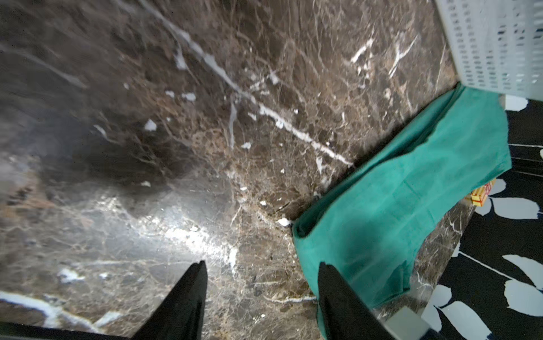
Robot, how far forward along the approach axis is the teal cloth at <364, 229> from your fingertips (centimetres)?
13.0 cm forward.
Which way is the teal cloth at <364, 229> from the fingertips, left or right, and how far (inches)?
Roughly 5.1 in to the right.
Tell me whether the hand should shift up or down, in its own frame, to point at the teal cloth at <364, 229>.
The gripper should go down.
